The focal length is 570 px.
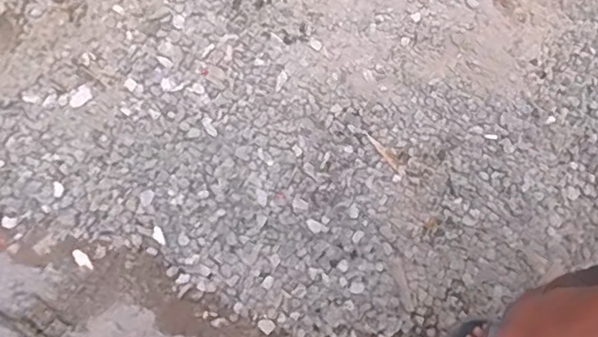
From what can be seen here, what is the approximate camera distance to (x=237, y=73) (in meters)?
1.080

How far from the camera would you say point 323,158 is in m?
1.102

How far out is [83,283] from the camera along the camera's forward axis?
103.3cm

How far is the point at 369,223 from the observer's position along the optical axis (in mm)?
1102

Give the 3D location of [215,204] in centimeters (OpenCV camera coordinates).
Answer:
(-14.8, 6.5, 108.6)

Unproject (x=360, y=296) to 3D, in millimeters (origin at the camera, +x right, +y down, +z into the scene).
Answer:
(117, 238, 1085)

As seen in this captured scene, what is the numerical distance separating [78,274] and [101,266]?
0.036 m

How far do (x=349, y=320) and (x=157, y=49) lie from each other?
2.007 feet

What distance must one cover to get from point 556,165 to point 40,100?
98.5cm

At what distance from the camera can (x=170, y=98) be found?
1.080 metres

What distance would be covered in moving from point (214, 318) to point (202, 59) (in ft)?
1.533

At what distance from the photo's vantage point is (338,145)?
110.2cm

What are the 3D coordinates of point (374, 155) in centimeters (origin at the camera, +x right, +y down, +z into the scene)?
(14.8, -2.6, 110.5)

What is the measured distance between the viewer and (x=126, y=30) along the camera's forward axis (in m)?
1.076

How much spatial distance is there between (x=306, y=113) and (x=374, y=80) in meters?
0.148

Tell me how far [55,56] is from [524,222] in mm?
928

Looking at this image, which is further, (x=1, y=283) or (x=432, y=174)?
(x=432, y=174)

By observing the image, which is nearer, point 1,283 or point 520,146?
point 1,283

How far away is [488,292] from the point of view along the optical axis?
1.089 metres

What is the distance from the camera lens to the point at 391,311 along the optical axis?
3.554 feet
